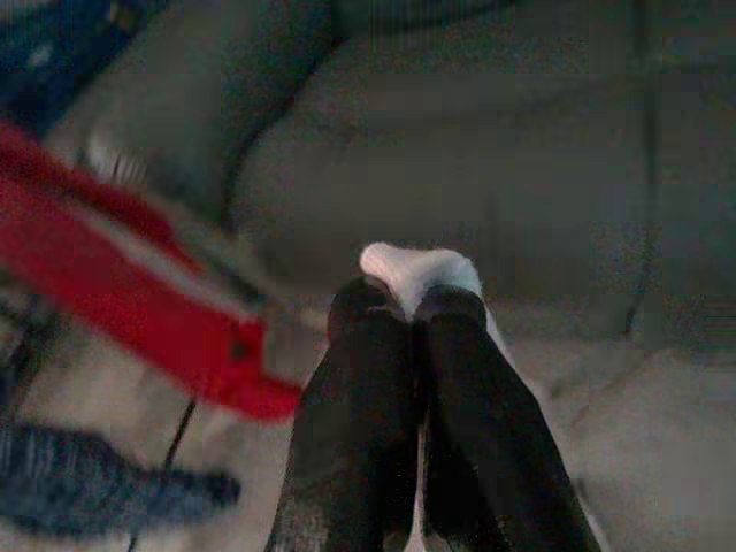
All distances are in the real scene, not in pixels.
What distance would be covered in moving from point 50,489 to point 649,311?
58.5cm

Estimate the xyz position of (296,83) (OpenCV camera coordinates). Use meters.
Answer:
(-0.122, -0.316, 0.768)

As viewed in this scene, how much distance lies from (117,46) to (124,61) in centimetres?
15.2

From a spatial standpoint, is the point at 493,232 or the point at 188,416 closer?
the point at 493,232

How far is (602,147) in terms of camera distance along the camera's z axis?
45.4 centimetres

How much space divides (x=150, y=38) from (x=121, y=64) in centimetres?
6.8

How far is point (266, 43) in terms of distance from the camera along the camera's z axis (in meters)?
0.743

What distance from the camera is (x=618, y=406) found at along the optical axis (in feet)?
2.319

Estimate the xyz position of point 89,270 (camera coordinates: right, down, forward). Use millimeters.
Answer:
(-234, -3, 386)

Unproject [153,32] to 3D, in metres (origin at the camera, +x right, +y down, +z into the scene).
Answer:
(-0.379, -0.423, 0.809)

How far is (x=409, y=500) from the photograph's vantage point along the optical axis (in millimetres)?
63

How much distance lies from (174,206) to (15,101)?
418mm

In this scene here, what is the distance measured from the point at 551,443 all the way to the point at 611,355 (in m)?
0.784

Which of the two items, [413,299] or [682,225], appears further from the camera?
[682,225]

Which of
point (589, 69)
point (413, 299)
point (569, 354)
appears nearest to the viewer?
point (413, 299)

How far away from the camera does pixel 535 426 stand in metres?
0.061

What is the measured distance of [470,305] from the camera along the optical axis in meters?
0.080

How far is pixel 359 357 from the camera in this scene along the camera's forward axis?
6.7 centimetres

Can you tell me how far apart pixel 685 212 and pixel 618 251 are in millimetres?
63

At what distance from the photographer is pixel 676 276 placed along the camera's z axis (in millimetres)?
428

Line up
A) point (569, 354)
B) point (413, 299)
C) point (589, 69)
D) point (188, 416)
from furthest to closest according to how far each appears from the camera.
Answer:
1. point (188, 416)
2. point (569, 354)
3. point (589, 69)
4. point (413, 299)

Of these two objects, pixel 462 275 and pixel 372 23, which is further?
pixel 372 23

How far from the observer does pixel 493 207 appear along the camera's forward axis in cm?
48.4
